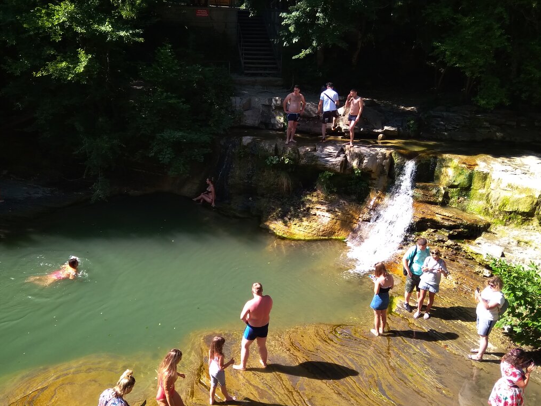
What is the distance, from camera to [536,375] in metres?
7.34

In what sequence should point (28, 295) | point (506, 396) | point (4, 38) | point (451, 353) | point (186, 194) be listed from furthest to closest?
point (186, 194) > point (4, 38) > point (28, 295) > point (451, 353) > point (506, 396)

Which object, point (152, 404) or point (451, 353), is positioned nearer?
point (152, 404)

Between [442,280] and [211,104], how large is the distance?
9336mm

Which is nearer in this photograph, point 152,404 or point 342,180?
point 152,404

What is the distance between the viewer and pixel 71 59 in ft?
42.4

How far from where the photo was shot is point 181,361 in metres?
7.81

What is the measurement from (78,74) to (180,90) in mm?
3222

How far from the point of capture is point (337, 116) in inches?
569

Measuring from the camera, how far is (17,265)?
10.5 meters

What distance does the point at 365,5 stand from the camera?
14850 mm

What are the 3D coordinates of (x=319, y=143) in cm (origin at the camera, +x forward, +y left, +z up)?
(1408, -153, 186)

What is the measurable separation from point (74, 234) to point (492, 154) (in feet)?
40.6

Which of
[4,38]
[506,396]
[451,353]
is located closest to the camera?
[506,396]

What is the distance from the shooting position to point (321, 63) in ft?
60.5

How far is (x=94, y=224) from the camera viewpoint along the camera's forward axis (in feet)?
42.4

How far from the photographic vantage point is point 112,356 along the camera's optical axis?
25.9 ft

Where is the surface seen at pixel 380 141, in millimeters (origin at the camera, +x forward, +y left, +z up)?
(14552, -3539, 1978)

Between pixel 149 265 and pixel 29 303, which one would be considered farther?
pixel 149 265

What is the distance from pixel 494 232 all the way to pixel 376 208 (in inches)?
119

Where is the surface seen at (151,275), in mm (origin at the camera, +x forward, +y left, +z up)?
(10631, 2894, -1757)

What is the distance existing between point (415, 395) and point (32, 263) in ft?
29.6

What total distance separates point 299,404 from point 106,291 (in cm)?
535
